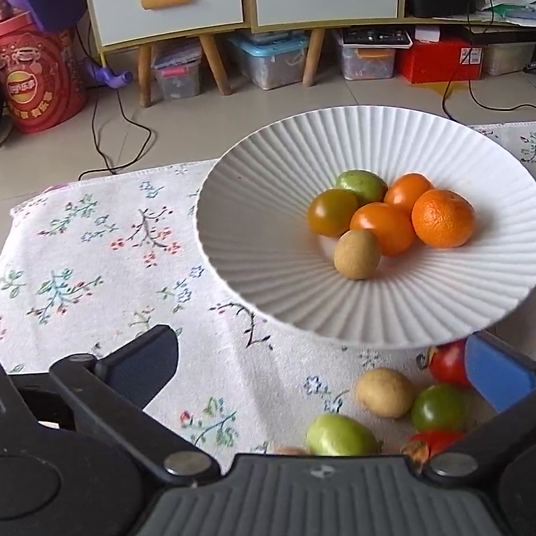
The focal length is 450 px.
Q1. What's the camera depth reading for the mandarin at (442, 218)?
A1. 0.237 m, roughly.

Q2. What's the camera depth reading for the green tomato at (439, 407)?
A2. 0.182 m, roughly.

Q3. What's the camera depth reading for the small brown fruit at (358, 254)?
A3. 0.236 m, roughly.

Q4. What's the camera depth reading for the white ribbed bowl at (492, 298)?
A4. 0.204 m, roughly.

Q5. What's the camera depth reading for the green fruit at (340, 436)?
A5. 0.172 m, roughly.

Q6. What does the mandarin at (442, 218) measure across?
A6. Around 0.036 m across.

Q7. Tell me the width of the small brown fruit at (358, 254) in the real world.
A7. 0.025 m

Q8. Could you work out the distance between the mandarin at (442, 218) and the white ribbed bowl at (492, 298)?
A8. Roughly 0.053 m.

